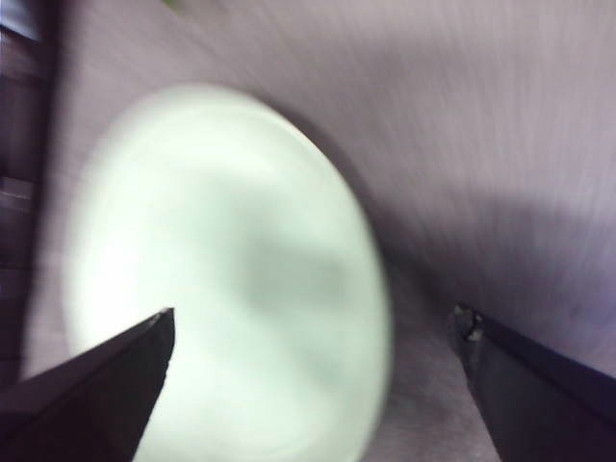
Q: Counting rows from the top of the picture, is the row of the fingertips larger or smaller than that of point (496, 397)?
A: The row number is smaller for the fingertips.
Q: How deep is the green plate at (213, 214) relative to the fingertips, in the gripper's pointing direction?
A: Close to 10.1cm.
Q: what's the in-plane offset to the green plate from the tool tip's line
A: Shift it 5.3cm to the left and 0.1cm up.
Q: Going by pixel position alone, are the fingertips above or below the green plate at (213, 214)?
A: The fingertips appear below the green plate at (213, 214) in the frame.
